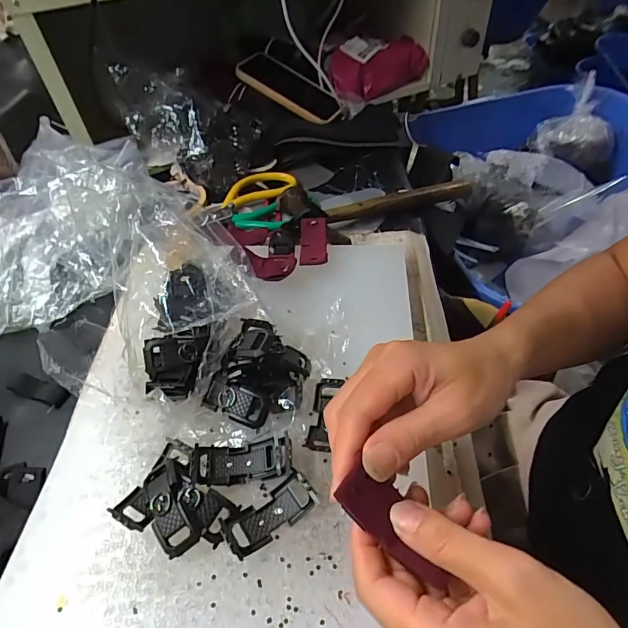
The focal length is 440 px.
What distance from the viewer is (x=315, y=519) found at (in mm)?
277

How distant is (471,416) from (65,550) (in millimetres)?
255

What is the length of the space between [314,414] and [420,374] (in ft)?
0.393

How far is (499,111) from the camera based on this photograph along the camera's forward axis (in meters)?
0.933

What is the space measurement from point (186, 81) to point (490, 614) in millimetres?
671

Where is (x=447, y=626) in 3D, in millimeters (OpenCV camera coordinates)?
(52, 122, 173)

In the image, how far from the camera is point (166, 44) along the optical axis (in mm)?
670

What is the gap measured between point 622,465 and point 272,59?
695mm

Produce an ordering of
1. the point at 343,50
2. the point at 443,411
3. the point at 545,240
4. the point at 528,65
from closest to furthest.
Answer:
the point at 443,411
the point at 343,50
the point at 545,240
the point at 528,65

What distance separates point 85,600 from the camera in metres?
0.256

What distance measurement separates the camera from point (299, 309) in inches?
15.50

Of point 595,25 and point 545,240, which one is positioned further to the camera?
point 595,25

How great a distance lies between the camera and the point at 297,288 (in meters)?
0.401

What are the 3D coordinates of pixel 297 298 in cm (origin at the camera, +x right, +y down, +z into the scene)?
(-1.5, -1.4, 39.8)

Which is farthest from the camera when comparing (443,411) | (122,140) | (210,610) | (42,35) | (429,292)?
(122,140)

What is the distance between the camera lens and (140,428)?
326mm

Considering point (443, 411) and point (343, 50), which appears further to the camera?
point (343, 50)

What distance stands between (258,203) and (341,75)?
0.293 meters

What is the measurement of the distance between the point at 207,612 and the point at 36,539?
4.77 inches

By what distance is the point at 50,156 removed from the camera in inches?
19.97

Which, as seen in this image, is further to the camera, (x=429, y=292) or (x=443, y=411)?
(x=429, y=292)

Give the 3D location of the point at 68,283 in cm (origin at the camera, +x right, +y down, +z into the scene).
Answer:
(-25.9, -3.2, 46.8)

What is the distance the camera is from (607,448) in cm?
29.5
